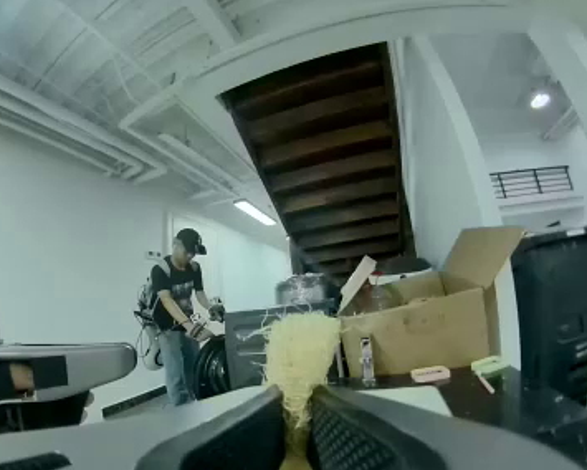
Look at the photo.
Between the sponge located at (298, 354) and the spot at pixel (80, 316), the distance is 8 feet.
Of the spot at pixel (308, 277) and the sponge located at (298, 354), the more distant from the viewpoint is the spot at pixel (308, 277).
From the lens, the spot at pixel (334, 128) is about 7 feet away.
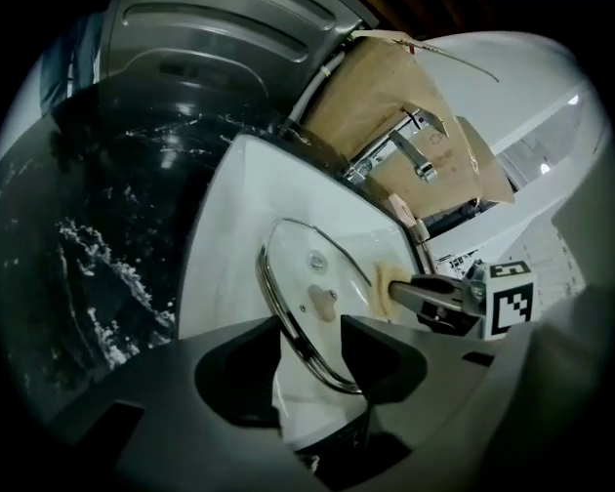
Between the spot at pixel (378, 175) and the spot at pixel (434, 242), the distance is 4 feet.
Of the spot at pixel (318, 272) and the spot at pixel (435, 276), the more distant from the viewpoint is the spot at pixel (318, 272).
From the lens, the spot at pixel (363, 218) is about 1 foot away.
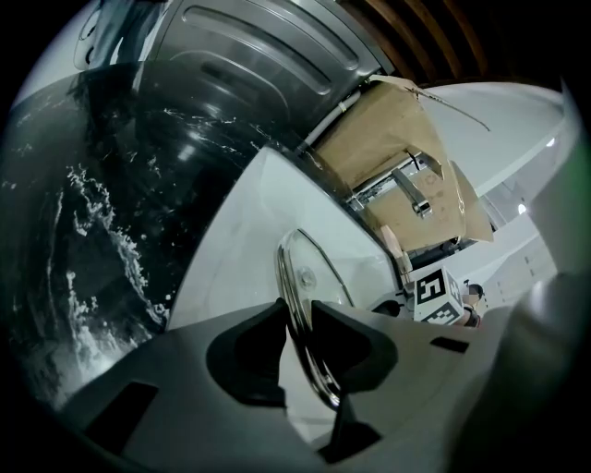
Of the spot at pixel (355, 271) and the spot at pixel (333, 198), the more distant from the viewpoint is the spot at pixel (355, 271).
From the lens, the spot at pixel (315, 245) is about 1 foot away.
